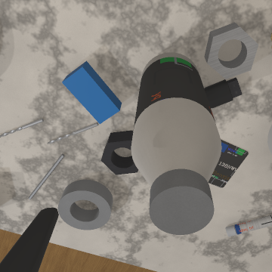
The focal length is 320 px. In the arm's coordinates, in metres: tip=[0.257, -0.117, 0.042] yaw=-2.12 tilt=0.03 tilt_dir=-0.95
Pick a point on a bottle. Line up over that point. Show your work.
Bottle: pixel (176, 143)
Spot straight below the gripper: (173, 207)
Error right in the image ≈ 0.003 m
Error up in the image ≈ 0.016 m
Image right, in the arm's axes = (cos(yaw), sin(yaw)) = (cos(-2.12), sin(-2.12)) = (-0.522, -0.853)
Image up, in the arm's axes = (-sin(yaw), cos(yaw)) = (0.853, -0.522)
Move = error right × image right + error up × image up = 0.003 × (-0.522, -0.853) + 0.016 × (0.853, -0.522) = (0.012, -0.011) m
Goal = tip + move = (0.257, -0.117) + (0.012, -0.011) = (0.269, -0.128) m
Distance to move = √(0.012² + (-0.011)²) = 0.016 m
Lined up before the move (within 0.02 m)? 0.016 < 0.02, so yes
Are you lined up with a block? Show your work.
Block: pixel (92, 92)
Spot straight below the gripper: (173, 207)
Error right in the image ≈ -0.066 m
Error up in the image ≈ -0.002 m
Image right, in the arm's axes = (cos(yaw), sin(yaw)) = (cos(-2.12), sin(-2.12)) = (-0.522, -0.853)
Image up, in the arm's axes = (-sin(yaw), cos(yaw)) = (0.853, -0.522)
Move = error right × image right + error up × image up = -0.066 × (-0.522, -0.853) + (-0.002) × (0.853, -0.522) = (0.033, 0.057) m
Goal = tip + move = (0.257, -0.117) + (0.033, 0.057) = (0.290, -0.060) m
Distance to move = √(0.033² + 0.057²) = 0.066 m
Lined up (within 0.02 m)? 0.066 ≥ 0.02, so no
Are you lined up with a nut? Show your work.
Nut: pixel (239, 61)
Spot straight below the gripper: (173, 207)
Error right in the image ≈ 0.064 m
Error up in the image ≈ 0.018 m
Image right, in the arm's axes = (cos(yaw), sin(yaw)) = (cos(-2.12), sin(-2.12)) = (-0.522, -0.853)
Image up, in the arm's axes = (-sin(yaw), cos(yaw)) = (0.853, -0.522)
Move = error right × image right + error up × image up = 0.064 × (-0.522, -0.853) + 0.018 × (0.853, -0.522) = (-0.018, -0.064) m
Goal = tip + move = (0.257, -0.117) + (-0.018, -0.064) = (0.239, -0.181) m
Distance to move = √((-0.018)² + (-0.064)²) = 0.066 m
Lined up (within 0.02 m)? 0.066 ≥ 0.02, so no
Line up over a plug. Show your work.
Plug: pixel (222, 92)
Spot straight below the gripper: (173, 207)
Error right in the image ≈ 0.051 m
Error up in the image ≈ -0.010 m, after correcting for the viewing angle (in raw pixels, the point is above the landing spot)
Image right, in the arm's axes = (cos(yaw), sin(yaw)) = (cos(-2.12), sin(-2.12)) = (-0.522, -0.853)
Image up, in the arm's axes = (-sin(yaw), cos(yaw)) = (0.853, -0.522)
Move = error right × image right + error up × image up = 0.051 × (-0.522, -0.853) + (-0.010) × (0.853, -0.522) = (-0.035, -0.038) m
Goal = tip + move = (0.257, -0.117) + (-0.035, -0.038) = (0.222, -0.155) m
Distance to move = √((-0.035)² + (-0.038)²) = 0.052 m
Lined up before the move (within 0.02 m)? 0.052 ≥ 0.02, so no
